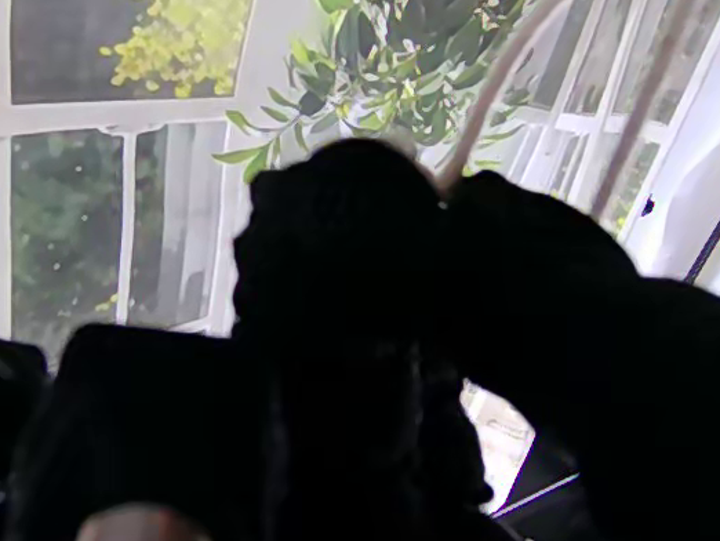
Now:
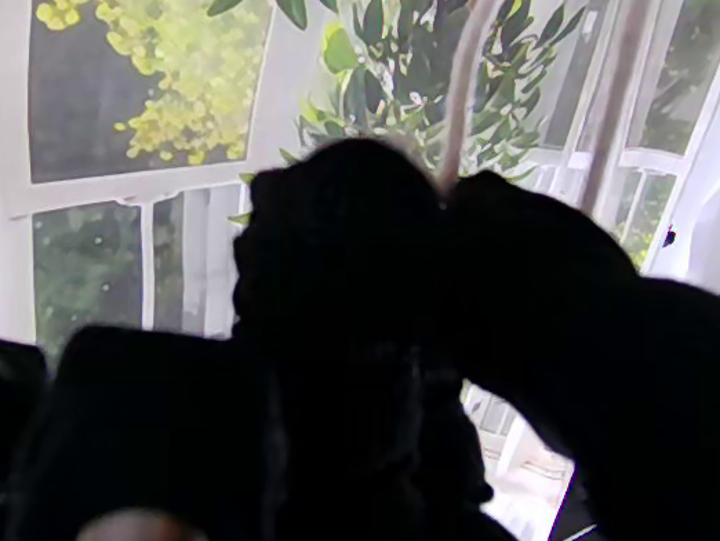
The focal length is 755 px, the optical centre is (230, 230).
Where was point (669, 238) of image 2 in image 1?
[647, 207]
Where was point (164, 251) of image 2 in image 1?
[146, 185]
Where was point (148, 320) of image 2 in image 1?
[126, 255]
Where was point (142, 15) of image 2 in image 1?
out of view
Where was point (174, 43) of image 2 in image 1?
out of view
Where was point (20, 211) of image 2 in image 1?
out of view
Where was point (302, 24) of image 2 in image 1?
out of view
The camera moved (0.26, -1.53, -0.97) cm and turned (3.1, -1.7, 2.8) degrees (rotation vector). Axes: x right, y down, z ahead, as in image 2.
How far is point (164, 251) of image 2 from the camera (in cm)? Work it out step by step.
In image 1: (146, 185)
Lens distortion: small
Without the rotation = (146, 185) rotated by (-3.1, 1.7, -2.8) degrees = (168, 230)
Parallax in y = 230 - 251 = -21 px
Pixels from centre = 230 - 230 = 0 px
Depth = (focal length · move down - pixels from centre · move ahead) / parallax = (755 · (-1.53) - 0 · (-0.97)) / (-21) = (-1155.15 - 0) / (-21) = -1155.15 / (-21) = 55.0 cm
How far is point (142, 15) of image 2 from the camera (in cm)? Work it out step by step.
In image 1: out of view, so can't triangulate
Depth by eye ≈ 47.3 cm
